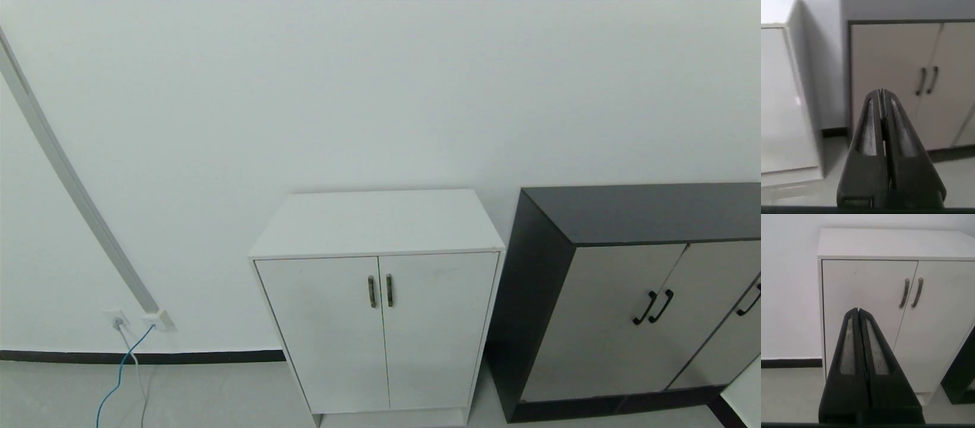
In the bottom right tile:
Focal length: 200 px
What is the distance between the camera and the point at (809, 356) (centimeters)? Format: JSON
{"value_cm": 96.9}

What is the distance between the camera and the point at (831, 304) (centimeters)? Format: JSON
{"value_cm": 49.3}

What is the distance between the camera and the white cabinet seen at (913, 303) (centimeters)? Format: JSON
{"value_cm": 54.0}

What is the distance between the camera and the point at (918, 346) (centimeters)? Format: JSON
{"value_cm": 66.5}

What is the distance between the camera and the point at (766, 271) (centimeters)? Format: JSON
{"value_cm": 66.7}

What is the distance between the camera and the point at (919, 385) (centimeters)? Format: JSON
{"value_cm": 83.0}

